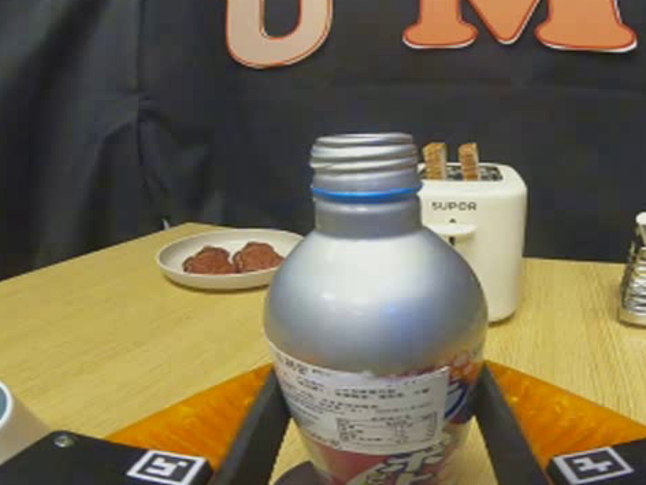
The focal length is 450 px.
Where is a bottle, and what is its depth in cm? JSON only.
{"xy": [378, 317], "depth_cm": 10.4}
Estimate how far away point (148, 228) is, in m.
0.915
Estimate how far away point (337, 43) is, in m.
0.775
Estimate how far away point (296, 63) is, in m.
0.827
